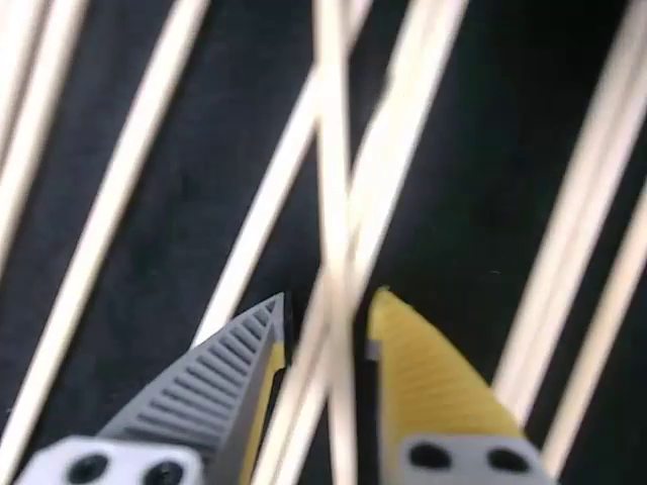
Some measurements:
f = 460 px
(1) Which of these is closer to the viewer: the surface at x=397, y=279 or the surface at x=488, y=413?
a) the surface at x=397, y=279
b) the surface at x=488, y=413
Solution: b
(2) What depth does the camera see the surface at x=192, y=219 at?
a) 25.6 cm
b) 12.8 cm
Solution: b
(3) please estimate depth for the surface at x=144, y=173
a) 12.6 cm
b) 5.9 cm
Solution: a
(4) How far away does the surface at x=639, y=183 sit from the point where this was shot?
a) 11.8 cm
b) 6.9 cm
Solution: a
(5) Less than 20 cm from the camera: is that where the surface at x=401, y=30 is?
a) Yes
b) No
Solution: a
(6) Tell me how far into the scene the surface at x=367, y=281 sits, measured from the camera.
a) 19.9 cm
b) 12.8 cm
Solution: b
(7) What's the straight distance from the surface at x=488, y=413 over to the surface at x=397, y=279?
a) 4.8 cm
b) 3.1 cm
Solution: a
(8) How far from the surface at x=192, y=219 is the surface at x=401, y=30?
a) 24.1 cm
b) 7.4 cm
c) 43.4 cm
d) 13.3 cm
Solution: b
